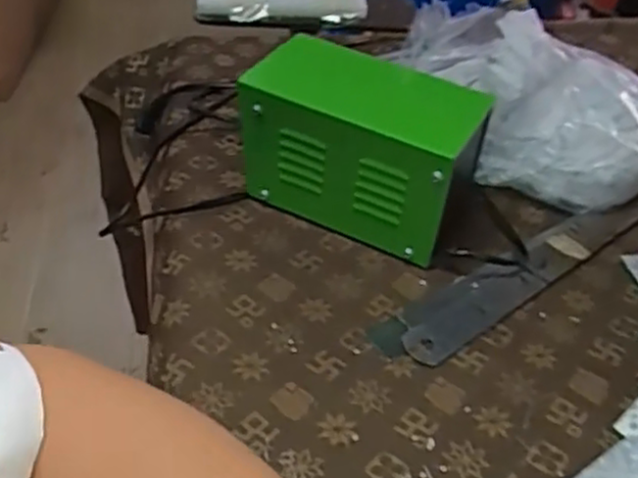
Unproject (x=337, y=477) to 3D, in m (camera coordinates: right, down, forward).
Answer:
(0.010, 0.130, 0.401)

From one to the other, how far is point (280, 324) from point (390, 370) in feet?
0.256

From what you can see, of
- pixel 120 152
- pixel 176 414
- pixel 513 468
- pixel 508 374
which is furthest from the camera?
pixel 120 152

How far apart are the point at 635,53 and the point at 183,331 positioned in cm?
60.5

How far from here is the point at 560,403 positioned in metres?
0.445

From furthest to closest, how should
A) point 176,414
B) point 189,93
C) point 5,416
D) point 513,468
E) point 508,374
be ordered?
point 189,93 → point 508,374 → point 513,468 → point 176,414 → point 5,416

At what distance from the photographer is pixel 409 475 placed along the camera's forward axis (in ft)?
1.328

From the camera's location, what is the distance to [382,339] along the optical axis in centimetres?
47.6

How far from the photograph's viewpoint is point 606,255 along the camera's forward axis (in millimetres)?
546

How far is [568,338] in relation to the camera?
48.4 centimetres

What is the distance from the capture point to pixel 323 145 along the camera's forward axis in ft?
1.658

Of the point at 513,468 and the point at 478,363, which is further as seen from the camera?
the point at 478,363

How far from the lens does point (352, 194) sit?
52.1cm

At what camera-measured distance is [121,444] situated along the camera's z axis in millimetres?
283

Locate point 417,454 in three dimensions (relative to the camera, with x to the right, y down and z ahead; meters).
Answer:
(0.056, 0.122, 0.415)

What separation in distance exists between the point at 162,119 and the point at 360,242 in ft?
0.817

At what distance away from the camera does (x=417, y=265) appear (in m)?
0.528

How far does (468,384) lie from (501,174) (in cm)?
20.1

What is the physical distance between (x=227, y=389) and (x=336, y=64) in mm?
245

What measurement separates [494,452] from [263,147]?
263mm

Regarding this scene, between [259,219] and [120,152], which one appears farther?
[120,152]

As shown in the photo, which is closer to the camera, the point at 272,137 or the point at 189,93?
the point at 272,137

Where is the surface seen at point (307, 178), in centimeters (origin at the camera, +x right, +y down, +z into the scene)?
(-0.8, -4.4, 53.3)
